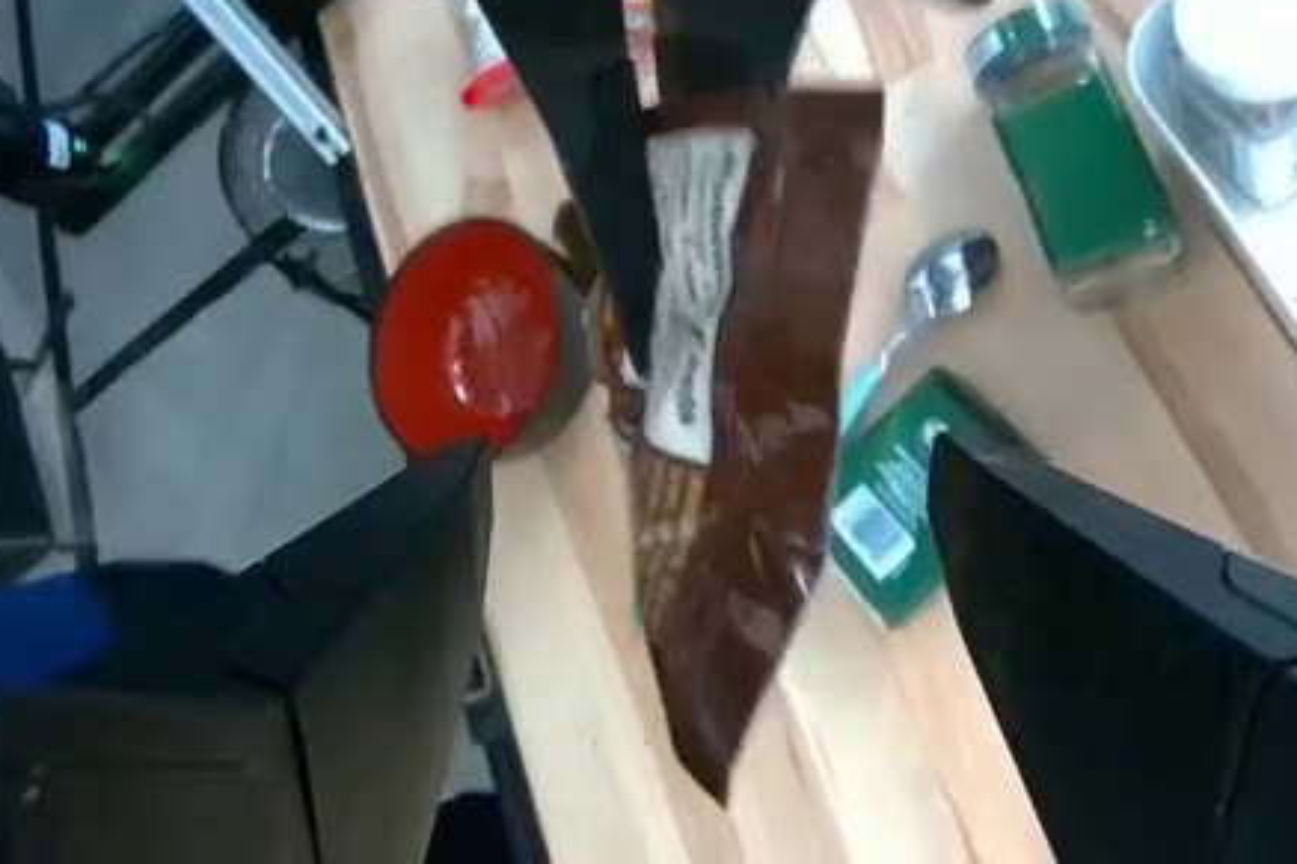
Input: Someone says the packet located at (x=758, y=155) is nearer to the camera than the spice jar located at (x=1064, y=123). Are they right?
A) yes
B) no
Output: A
Input: Seen from behind a backlit sign showing this photo, does the spice jar located at (x=1064, y=123) appear to the right or left of the packet located at (x=758, y=155)?
A) left
B) right
Output: A
Input: Would the packet located at (x=758, y=155) need a longer hook than the spice jar located at (x=1064, y=123) to pull it in to the camera?
A) yes
B) no
Output: B
